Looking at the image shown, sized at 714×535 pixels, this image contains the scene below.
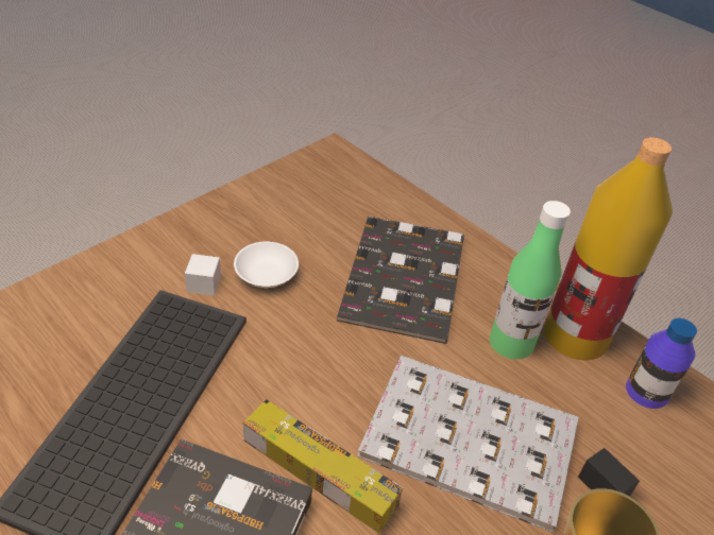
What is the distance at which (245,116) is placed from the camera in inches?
103.03

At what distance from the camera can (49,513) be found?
0.77m

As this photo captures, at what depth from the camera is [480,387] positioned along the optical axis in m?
0.94

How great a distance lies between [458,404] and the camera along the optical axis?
0.92 m

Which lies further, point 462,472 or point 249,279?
point 249,279

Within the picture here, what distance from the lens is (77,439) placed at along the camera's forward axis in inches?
32.82

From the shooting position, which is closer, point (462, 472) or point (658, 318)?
point (462, 472)

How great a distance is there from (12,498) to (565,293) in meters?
0.69

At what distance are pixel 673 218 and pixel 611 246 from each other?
166.0 centimetres

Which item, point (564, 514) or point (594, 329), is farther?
point (594, 329)

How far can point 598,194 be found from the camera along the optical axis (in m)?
0.87

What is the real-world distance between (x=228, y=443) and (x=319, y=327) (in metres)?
0.21

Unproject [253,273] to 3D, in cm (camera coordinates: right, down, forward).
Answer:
(-14.9, 0.8, 106.7)

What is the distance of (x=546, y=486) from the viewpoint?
846 millimetres

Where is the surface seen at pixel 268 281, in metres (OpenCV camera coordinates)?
(-0.126, 0.020, 1.057)

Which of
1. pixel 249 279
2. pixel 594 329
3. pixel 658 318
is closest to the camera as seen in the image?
pixel 594 329

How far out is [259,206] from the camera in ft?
3.88

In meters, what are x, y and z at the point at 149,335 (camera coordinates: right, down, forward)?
(-0.267, 0.088, 0.951)

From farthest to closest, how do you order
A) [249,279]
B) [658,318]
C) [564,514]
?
1. [658,318]
2. [249,279]
3. [564,514]

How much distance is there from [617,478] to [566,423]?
3.76 inches

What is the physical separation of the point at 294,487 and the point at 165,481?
0.14 meters

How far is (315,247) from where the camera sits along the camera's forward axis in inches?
44.17

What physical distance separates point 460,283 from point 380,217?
180mm
